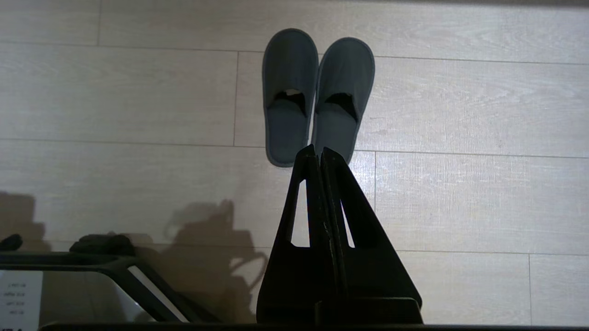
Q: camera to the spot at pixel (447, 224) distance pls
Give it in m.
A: ~0.589 meters
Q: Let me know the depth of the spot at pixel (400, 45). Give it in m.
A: ~0.609 meters
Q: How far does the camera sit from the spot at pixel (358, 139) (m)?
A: ~0.597 meters
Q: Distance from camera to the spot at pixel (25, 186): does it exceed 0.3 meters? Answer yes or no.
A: Yes
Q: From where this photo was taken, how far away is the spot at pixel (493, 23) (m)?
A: ~0.614 meters
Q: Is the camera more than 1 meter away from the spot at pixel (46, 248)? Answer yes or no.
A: No
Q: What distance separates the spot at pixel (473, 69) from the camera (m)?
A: ~0.609 meters
